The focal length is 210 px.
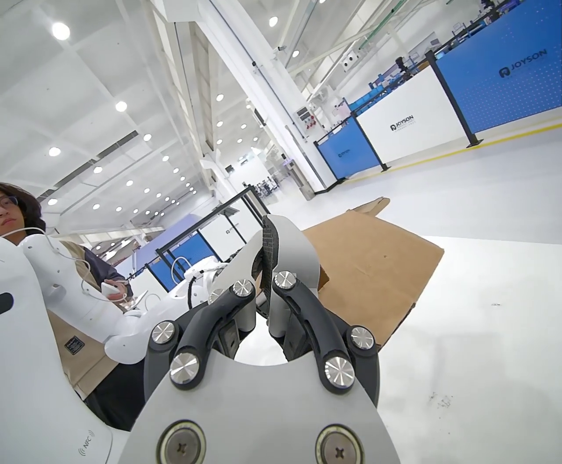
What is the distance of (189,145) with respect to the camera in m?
5.36

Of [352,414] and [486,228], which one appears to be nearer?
[352,414]

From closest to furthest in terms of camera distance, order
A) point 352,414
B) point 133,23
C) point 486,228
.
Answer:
point 352,414, point 486,228, point 133,23

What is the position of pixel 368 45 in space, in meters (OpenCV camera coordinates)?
(2.073, -3.804, 4.251)

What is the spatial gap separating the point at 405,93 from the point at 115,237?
5957 millimetres

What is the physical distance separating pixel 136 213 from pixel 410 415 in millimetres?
6071

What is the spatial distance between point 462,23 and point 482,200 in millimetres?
3771

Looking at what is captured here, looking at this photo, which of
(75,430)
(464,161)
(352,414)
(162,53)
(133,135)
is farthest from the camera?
(133,135)

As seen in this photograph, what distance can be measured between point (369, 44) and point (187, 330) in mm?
6054

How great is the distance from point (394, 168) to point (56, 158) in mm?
5192

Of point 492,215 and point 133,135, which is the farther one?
point 133,135

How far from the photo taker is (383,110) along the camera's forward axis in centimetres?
267.9

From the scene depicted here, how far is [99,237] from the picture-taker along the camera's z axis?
4805mm

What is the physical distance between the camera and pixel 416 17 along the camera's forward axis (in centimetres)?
341.0

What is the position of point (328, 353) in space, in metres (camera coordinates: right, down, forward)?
(0.017, 0.037, 0.063)

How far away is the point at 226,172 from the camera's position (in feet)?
17.43

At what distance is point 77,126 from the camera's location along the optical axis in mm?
3101

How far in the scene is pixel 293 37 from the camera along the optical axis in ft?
13.23

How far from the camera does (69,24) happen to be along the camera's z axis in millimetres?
2043

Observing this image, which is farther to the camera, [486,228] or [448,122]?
[448,122]

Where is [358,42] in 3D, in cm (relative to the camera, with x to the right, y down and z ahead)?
(190.0, -397.1, 437.4)

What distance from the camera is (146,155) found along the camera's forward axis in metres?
4.77

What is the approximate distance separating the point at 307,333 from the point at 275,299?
0.02m
